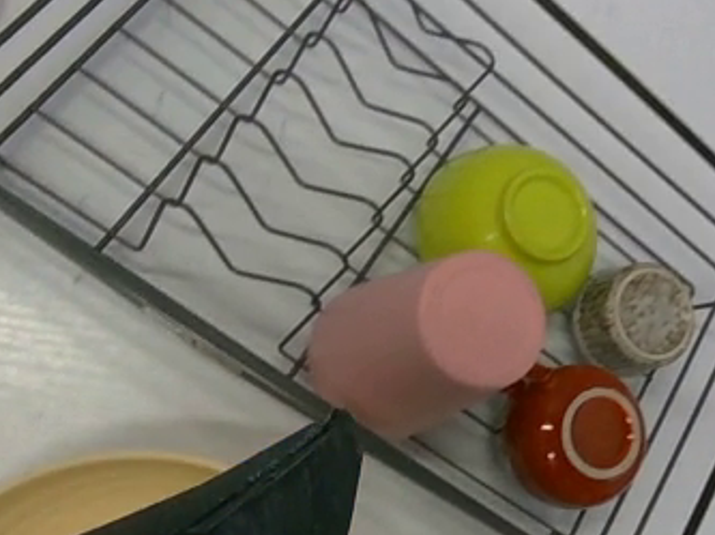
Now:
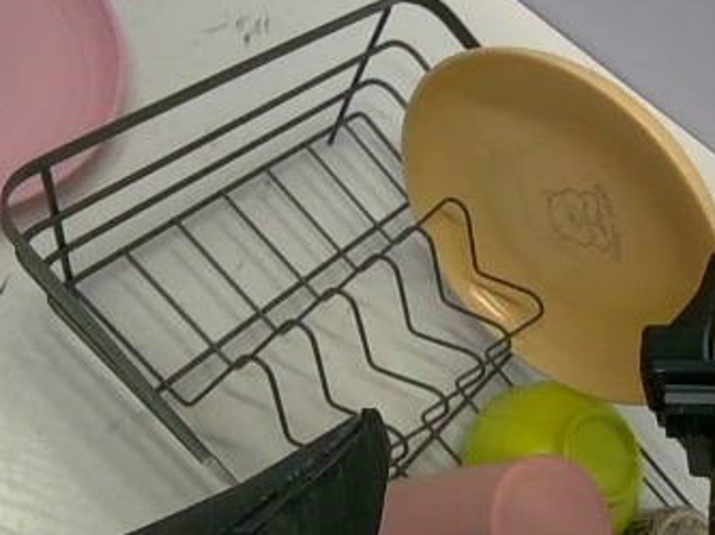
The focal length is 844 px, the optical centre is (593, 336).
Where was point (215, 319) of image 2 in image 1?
[148, 157]
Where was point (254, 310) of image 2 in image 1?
[181, 144]
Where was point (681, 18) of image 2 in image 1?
out of view
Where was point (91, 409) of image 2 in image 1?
[51, 267]
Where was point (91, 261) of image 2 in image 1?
[1, 125]
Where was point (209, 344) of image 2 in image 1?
[144, 187]
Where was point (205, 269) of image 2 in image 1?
[123, 109]
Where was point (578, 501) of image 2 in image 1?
[506, 295]
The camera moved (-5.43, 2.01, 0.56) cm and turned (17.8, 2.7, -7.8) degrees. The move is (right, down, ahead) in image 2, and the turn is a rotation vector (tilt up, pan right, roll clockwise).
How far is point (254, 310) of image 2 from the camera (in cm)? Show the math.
Match in image 1: (181, 144)
Lens distortion: small
Without the rotation = (181, 144) rotated by (-17.8, -2.7, 7.8) degrees = (157, 351)
Shift in x = 157 - 254 = -97 px
Pixels from centre = 157 - 593 = -436 px
Depth = (focal length * move right - pixels from centre * move ahead) / shift = (844 * (-5.43) - (-436) * 0.56) / (-97) = (-4582.92 - (-244.16)) / (-97) = -4338.76 / (-97) = 44.7 cm
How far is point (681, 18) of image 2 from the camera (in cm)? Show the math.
Match in image 1: out of view, so can't triangulate
Depth by eye ≈ 64.2 cm
